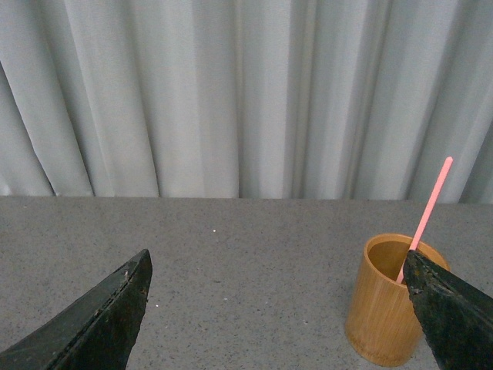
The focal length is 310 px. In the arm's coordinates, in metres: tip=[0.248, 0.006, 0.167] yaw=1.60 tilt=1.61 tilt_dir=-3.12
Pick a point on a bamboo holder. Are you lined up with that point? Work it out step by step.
Bamboo holder: at (389, 301)
Spot straight below the gripper: below the image
Error right in the image ≈ 0.127 m
Error up in the image ≈ 0.134 m
Image right, in the arm's axes = (cos(yaw), sin(yaw)) = (cos(1.60), sin(1.60)) = (-0.029, 1.000)
Image up, in the arm's axes = (-sin(yaw), cos(yaw)) = (-1.000, -0.029)
Move = error right · image right + error up · image up = 0.127 · (-0.029, 1.000) + 0.134 · (-1.000, -0.029) = (-0.138, 0.123) m
Target = tip + move = (0.248, 0.006) + (-0.138, 0.123) = (0.110, 0.129) m
Length of the move = √((-0.138)² + 0.123²) = 0.185 m
Lined up (within 0.02 m)? 0.185 ≥ 0.02, so no
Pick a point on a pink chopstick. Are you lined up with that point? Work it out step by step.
Pink chopstick: at (429, 205)
Spot straight below the gripper: below the image
Error right in the image ≈ 0.184 m
Error up in the image ≈ 0.200 m
Image right, in the arm's axes = (cos(yaw), sin(yaw)) = (cos(1.60), sin(1.60)) = (-0.029, 1.000)
Image up, in the arm's axes = (-sin(yaw), cos(yaw)) = (-1.000, -0.029)
Move = error right · image right + error up · image up = 0.184 · (-0.029, 1.000) + 0.200 · (-1.000, -0.029) = (-0.205, 0.178) m
Target = tip + move = (0.248, 0.006) + (-0.205, 0.178) = (0.043, 0.184) m
Length of the move = √((-0.205)² + 0.178²) = 0.271 m
Lined up (within 0.02 m)? 0.271 ≥ 0.02, so no
